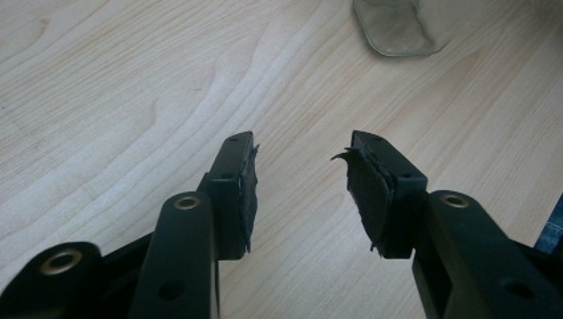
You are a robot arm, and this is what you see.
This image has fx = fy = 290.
The distance from the camera to the spot at pixel (542, 71) comes out to 10.5 in.
As the crow flies, the spot at pixel (333, 226) to the spot at pixel (485, 239) is 5.1 in.
The distance between the lens and the spot at pixel (169, 185) is 7.0 in.
Between the spot at pixel (485, 239) and the spot at pixel (429, 97), the greater distance from the camera belongs to the spot at pixel (429, 97).
Looking at the spot at pixel (259, 101) and the spot at pixel (533, 297), the camera sits closer to the spot at pixel (533, 297).
Judging by eye, the spot at pixel (333, 226) is 7.4 in from the camera.
